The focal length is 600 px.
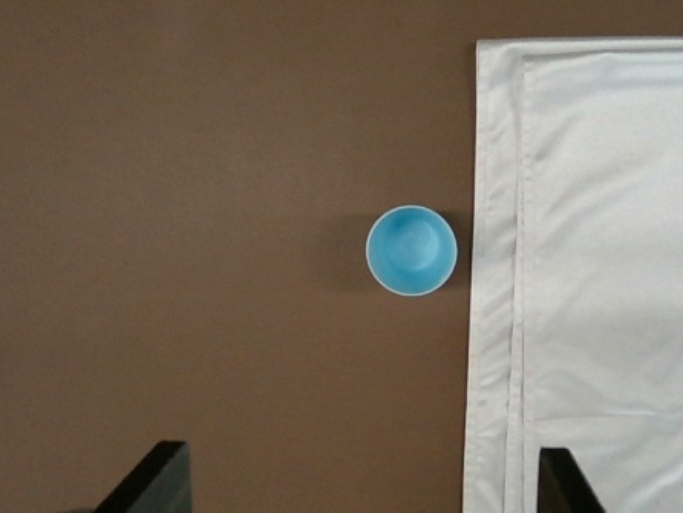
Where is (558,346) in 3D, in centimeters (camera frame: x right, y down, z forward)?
(21.3, 8.9, 56.7)

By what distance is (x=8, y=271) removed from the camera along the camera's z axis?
63.6 centimetres

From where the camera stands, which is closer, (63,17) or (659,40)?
(659,40)

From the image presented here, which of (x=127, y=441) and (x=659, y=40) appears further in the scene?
(x=127, y=441)

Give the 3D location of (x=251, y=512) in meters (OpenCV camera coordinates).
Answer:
(-0.091, 0.262, 0.621)

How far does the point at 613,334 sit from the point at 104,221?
51.8 centimetres

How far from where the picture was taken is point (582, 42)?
0.541 meters

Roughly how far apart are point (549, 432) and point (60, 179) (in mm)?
550

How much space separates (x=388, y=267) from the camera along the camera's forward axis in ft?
1.862

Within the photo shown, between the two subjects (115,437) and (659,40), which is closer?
(659,40)

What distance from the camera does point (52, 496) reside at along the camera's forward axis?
2.118 feet

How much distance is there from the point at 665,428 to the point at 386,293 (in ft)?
1.011

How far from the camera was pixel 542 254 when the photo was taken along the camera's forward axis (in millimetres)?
562

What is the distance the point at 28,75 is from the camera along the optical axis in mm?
618

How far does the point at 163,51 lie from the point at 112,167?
0.412ft

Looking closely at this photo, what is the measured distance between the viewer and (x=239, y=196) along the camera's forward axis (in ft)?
1.967

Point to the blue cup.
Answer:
(412, 250)

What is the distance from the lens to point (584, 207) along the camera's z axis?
1.816 feet
